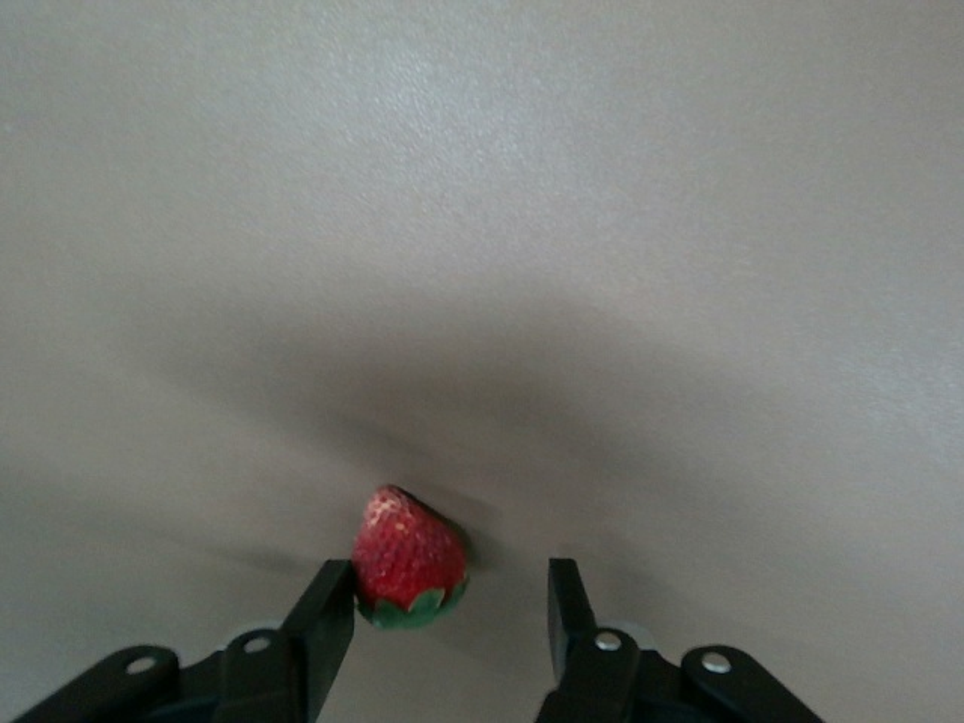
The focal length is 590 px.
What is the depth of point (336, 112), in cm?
14.8
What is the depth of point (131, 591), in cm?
17.3
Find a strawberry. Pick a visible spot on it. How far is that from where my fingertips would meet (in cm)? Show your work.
Where the fingertips would meet: pixel (450, 588), depth ≈ 16.4 cm
Strawberry: pixel (410, 553), depth ≈ 14.9 cm
Ahead = object depth − fingertip depth = 14.9 − 16.4 = -1.5 cm
Right of the fingertips ≈ -0.9 cm
Down from the fingertips ≈ -1.5 cm
Distance = √(ahead² + right² + down²) = √((-1.5)² + (-0.9)² + (-1.5)²) = 2.3 cm
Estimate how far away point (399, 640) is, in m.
0.178
